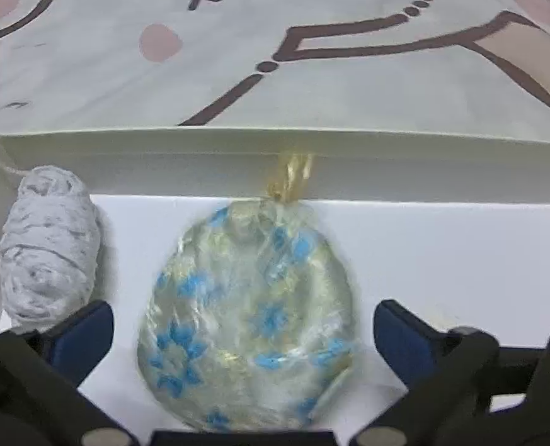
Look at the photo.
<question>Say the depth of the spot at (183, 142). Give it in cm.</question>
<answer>About 20.3 centimeters.</answer>
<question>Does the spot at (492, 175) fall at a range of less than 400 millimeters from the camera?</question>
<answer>Yes.</answer>
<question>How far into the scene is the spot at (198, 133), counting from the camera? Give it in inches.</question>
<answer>About 7.8 inches.</answer>
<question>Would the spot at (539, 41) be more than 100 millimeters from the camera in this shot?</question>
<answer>Yes.</answer>
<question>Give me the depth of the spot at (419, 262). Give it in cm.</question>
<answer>About 21.8 centimeters.</answer>
